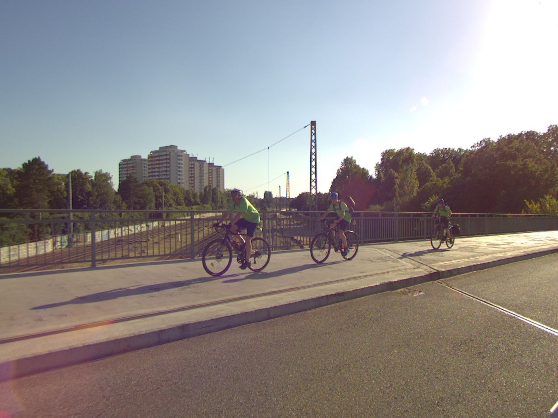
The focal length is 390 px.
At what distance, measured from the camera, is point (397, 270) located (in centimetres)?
836

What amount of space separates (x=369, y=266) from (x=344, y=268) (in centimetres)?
69

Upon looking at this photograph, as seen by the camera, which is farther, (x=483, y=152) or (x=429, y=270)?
(x=483, y=152)

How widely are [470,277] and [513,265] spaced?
10.0ft

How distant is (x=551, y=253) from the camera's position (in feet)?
46.8

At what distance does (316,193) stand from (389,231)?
12.7 metres

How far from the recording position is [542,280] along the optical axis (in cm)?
862

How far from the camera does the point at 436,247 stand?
1349cm

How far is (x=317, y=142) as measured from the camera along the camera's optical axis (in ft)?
91.5

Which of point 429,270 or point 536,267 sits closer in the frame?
point 429,270

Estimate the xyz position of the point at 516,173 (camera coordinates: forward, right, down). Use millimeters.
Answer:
(45441, 27354, -3913)

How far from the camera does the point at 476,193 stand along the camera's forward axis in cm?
4459

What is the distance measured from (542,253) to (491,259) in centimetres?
445

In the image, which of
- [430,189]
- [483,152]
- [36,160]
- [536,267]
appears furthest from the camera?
[36,160]

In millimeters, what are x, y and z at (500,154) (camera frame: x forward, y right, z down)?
(49689, 27920, -6588)

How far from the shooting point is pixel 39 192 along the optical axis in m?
72.3

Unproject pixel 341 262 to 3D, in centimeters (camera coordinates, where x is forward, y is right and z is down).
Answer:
(935, 150, 125)

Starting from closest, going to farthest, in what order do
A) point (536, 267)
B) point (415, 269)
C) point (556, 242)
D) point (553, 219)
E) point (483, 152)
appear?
1. point (415, 269)
2. point (536, 267)
3. point (556, 242)
4. point (553, 219)
5. point (483, 152)

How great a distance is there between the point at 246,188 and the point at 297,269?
2.02m

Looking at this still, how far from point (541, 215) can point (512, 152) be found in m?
19.5

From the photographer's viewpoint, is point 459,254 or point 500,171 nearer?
point 459,254

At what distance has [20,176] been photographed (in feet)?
238

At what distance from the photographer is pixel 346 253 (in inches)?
390
